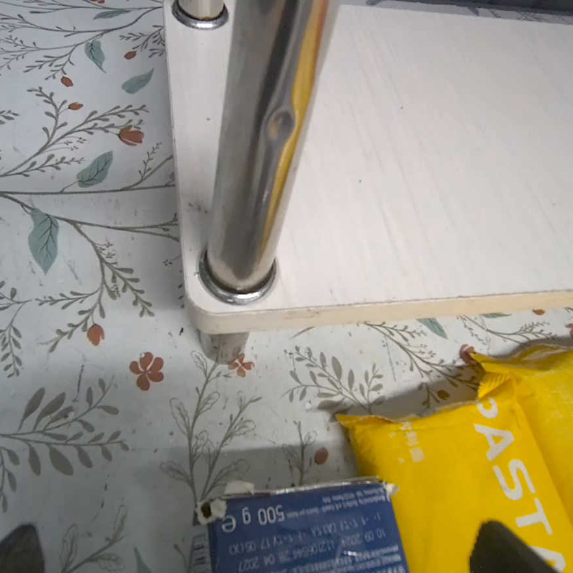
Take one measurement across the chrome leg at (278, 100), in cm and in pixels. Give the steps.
Real size: about 2.1 cm
Endpoints: (226, 89), (310, 107)
Size in the image = sqrt((310 - 226)^2 + (107 - 89)^2) = 86 px
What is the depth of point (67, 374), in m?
0.204
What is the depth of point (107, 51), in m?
0.314
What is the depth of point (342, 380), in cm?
22.5
